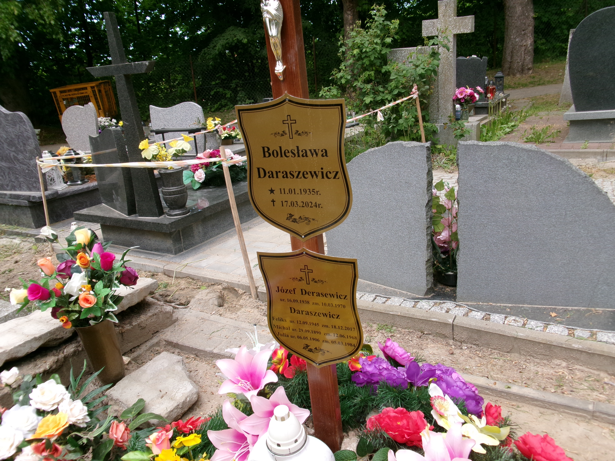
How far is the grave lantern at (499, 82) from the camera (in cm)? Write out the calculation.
Endpoints: (500, 71), (499, 92)
True size ≈ 34.4 cm
Apparent size = sqrt((500 - 499)^2 + (92 - 71)^2) = 21 px
Focal length ≈ 500 px
Depth = focal length * true size / apparent size = 500 * 34.4 / 21 = 819.0 cm
